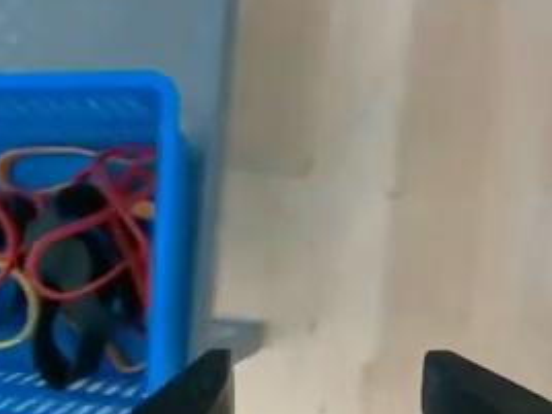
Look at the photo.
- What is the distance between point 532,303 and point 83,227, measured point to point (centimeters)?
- Estimated: 24.6 centimeters.
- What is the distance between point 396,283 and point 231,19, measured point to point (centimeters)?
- Estimated: 17.7 centimeters.
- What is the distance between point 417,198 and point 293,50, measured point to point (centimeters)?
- Estimated: 11.2 centimeters.
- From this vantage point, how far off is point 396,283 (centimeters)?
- 36.9 centimeters.
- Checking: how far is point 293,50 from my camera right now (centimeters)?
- Point 293,50 sits about 39.3 centimeters away.
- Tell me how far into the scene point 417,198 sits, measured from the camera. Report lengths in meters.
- Maybe 0.371 meters.
